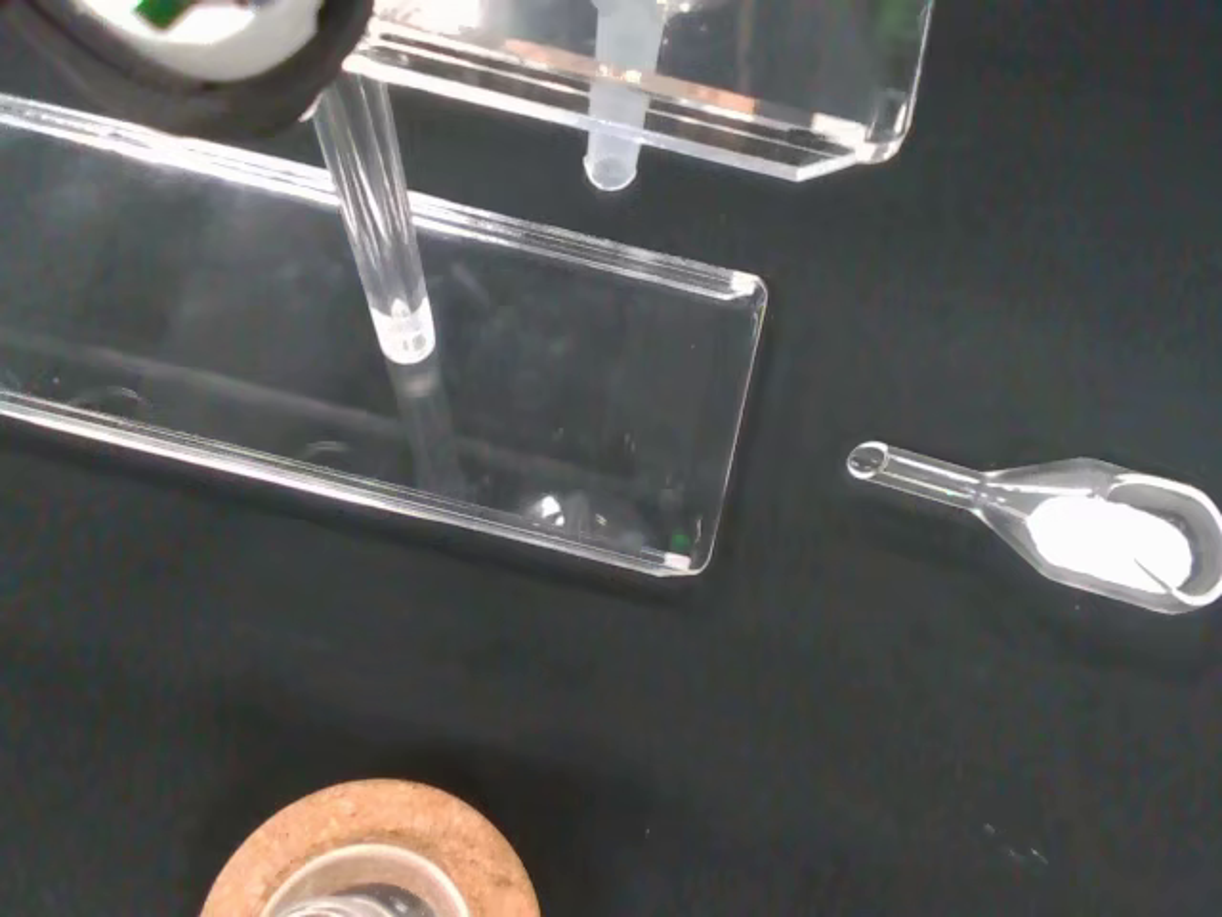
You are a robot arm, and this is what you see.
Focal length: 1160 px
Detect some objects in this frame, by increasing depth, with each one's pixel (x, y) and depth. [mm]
glass weighing funnel: [793, 90], 161 mm
translucent plastic tube: [629, 35], 163 mm
translucent plastic tube: [358, 138], 235 mm
white powder: [1116, 543], 329 mm
glass weighing funnel: [1108, 530], 329 mm

